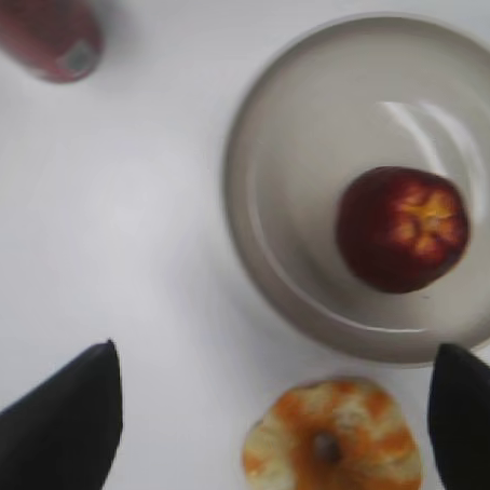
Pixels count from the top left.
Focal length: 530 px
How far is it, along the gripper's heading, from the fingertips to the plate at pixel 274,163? Roughly 9.7 in.
